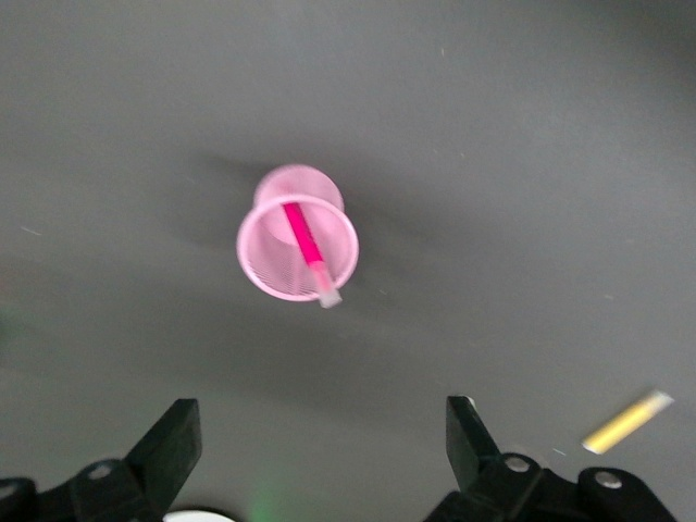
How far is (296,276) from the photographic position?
36.5 centimetres

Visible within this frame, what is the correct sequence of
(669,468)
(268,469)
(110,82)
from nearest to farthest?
(110,82), (268,469), (669,468)

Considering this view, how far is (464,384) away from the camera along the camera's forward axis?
52.9cm

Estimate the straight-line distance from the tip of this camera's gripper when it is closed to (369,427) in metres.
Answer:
0.41

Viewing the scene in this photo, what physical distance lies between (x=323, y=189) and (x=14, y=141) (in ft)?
0.87

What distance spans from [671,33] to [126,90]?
1.546 feet

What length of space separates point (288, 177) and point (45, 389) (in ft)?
1.24

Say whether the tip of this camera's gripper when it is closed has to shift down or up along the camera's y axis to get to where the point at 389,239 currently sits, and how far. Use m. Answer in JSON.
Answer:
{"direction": "up", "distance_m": 0.089}

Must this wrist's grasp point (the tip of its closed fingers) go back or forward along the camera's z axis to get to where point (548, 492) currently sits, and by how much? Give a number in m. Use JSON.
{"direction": "back", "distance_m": 0.064}

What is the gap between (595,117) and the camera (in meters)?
0.40

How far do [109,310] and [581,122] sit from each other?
0.50 metres

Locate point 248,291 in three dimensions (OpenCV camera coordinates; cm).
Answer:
(-10.7, 2.7, 44.0)

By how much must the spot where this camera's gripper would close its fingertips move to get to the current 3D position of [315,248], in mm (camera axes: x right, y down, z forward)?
(-19, -76, 183)

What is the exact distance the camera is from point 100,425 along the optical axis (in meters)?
0.50

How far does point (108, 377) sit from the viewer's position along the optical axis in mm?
472

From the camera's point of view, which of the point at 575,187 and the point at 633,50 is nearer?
the point at 633,50

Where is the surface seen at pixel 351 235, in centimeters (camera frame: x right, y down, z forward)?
(0.0, -2.3, 31.9)

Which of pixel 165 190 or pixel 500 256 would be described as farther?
pixel 500 256

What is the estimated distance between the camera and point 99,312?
0.43m

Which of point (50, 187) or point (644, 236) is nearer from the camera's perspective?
point (50, 187)

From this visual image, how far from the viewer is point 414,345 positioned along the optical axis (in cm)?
49.3

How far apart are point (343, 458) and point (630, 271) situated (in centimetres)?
42.5

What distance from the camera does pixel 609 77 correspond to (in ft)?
1.25

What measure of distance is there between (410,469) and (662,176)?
473 mm

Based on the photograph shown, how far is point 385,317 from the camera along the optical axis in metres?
0.47

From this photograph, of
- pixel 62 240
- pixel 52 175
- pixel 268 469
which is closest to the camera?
pixel 52 175

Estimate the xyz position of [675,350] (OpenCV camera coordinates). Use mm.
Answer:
(417, 109, 537)
